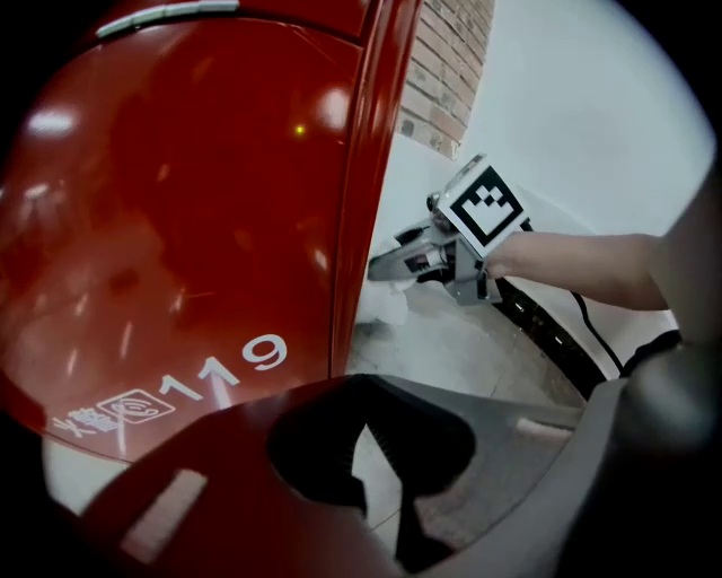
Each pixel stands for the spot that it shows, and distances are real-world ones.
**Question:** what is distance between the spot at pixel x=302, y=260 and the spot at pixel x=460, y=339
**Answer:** 0.389 meters

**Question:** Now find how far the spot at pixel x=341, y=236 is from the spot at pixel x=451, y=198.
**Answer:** 0.111 meters

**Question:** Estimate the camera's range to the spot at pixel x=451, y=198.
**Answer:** 0.122 meters

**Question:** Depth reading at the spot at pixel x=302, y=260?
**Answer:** 0.068 meters

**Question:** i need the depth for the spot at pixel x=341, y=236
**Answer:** 0.073 meters

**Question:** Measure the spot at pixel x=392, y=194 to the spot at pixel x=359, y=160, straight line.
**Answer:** 0.341 meters

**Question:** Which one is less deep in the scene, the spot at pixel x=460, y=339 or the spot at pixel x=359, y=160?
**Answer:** The spot at pixel x=359, y=160

